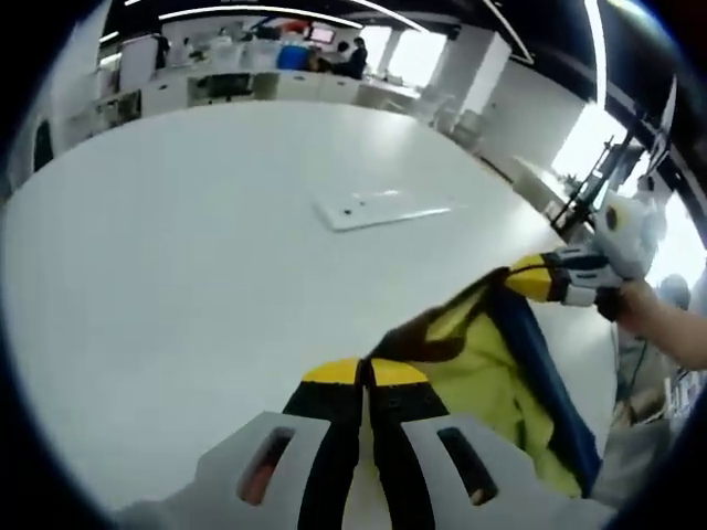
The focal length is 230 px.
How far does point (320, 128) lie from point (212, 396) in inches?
21.24

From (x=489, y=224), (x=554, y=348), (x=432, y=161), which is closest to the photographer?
(x=554, y=348)

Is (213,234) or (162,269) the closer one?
(162,269)

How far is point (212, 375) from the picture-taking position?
125 millimetres

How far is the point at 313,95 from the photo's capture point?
1676mm

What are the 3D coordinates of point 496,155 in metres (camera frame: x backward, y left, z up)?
(-4.001, -2.807, 2.178)

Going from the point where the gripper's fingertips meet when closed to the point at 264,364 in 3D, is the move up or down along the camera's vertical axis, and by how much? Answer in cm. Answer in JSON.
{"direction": "down", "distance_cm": 2.6}

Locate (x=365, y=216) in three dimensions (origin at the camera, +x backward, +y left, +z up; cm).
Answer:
(-29.3, -0.3, 5.3)

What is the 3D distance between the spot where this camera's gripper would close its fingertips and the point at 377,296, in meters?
0.097

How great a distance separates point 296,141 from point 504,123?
16.570 ft

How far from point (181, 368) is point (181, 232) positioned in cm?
14.3

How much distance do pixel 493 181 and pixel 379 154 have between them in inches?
16.79

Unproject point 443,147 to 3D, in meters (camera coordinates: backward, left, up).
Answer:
(-0.696, -0.272, 0.376)

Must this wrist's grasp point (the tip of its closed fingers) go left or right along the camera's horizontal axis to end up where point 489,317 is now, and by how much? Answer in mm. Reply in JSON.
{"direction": "right", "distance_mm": 135}

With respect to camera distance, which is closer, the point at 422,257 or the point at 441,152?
the point at 422,257

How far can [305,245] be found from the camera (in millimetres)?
233

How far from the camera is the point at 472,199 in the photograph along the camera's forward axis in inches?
18.19

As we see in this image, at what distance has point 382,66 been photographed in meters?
5.061

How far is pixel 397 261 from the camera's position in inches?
10.17

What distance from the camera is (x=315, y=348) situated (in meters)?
0.168

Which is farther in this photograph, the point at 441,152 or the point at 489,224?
the point at 441,152

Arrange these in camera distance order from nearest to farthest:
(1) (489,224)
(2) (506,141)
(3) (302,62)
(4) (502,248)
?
(4) (502,248), (1) (489,224), (3) (302,62), (2) (506,141)

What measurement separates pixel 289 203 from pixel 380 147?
1.046 ft

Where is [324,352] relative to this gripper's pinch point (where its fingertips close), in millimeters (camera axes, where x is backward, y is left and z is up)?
(-43, 27, -21)

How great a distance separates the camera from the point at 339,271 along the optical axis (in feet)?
0.738

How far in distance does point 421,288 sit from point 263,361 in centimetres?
16.9

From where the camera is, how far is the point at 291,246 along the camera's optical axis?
227 millimetres
